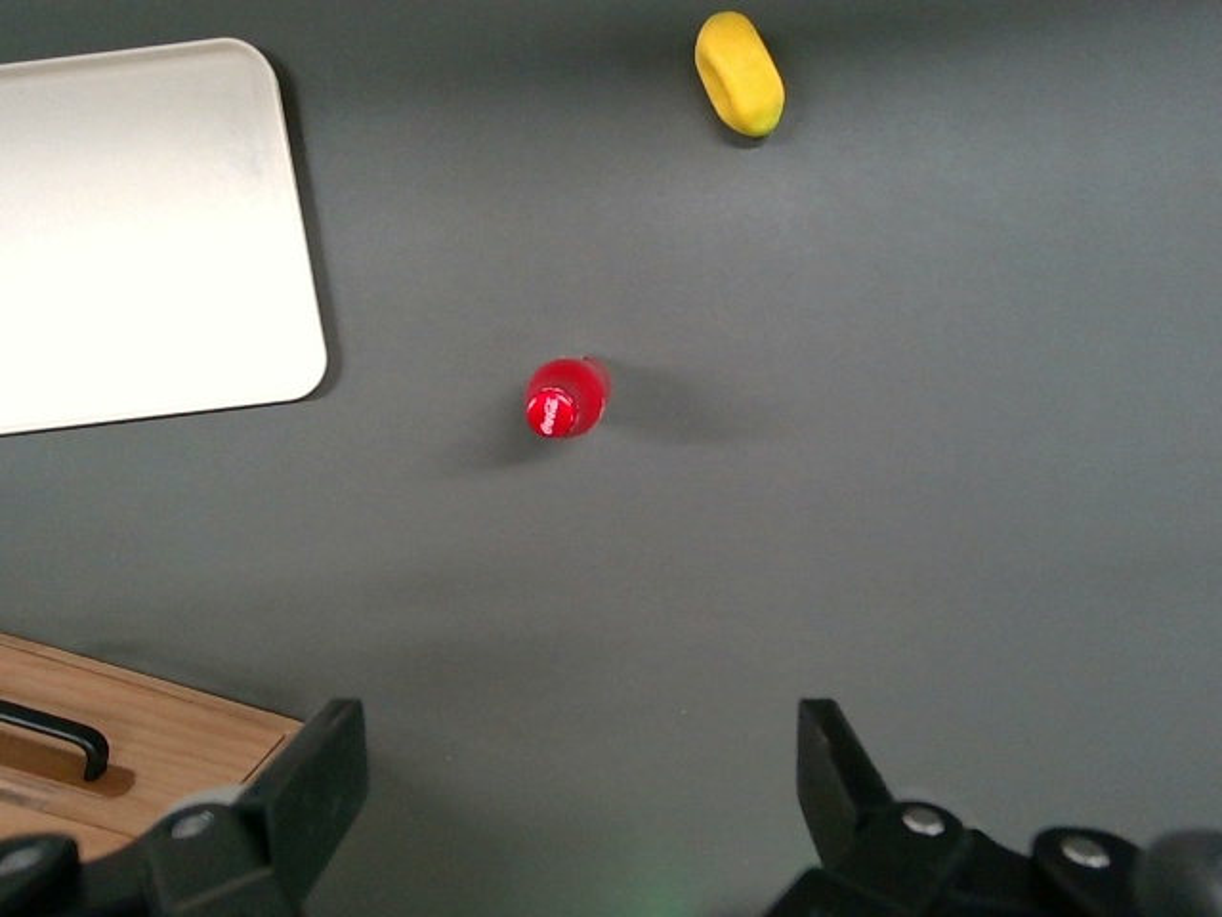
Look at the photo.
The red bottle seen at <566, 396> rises 7.2 inches from the work surface.
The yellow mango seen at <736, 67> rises 2.4 inches from the work surface.
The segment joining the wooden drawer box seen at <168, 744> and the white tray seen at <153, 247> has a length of 15.3 inches.
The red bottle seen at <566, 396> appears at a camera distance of 16.5 inches.
